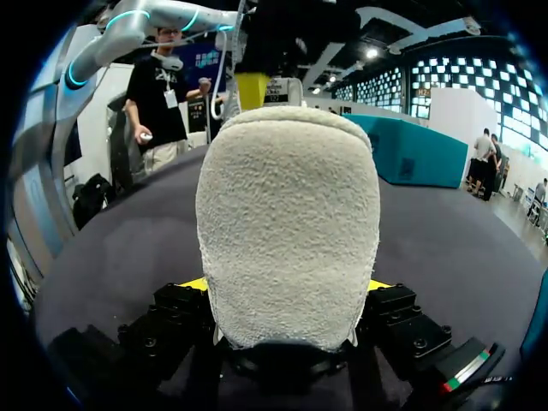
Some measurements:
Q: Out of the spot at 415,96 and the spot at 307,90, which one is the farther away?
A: That's the spot at 307,90.
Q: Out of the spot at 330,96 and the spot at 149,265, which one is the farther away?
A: That's the spot at 330,96.
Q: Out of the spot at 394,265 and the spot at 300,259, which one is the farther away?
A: That's the spot at 394,265.
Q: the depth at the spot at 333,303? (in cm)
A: The spot at 333,303 sits about 5.2 cm away.
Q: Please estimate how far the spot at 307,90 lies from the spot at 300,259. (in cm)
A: 720.1 cm
